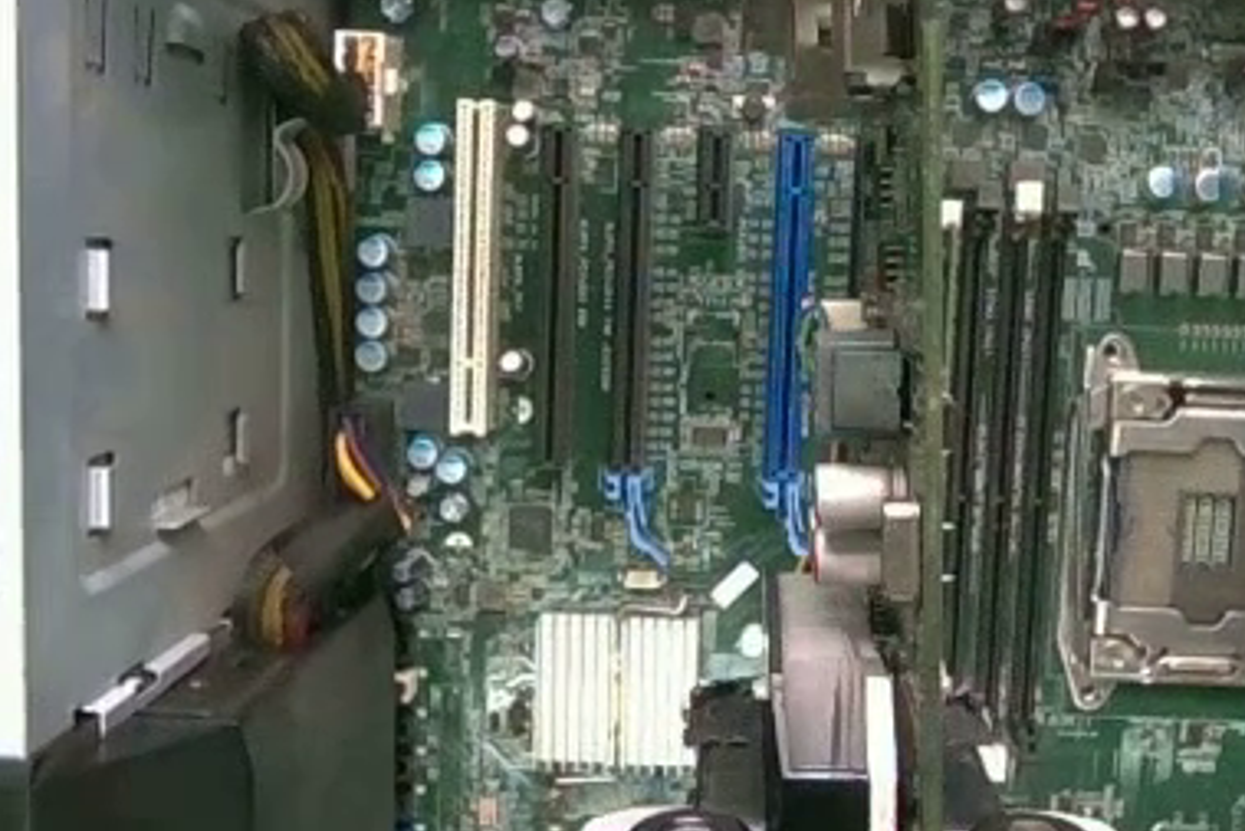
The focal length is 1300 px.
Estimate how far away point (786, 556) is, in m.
0.348
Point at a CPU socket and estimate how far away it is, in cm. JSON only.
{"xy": [1203, 533], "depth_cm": 34.6}
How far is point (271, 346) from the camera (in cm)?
30.7
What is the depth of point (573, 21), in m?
0.337
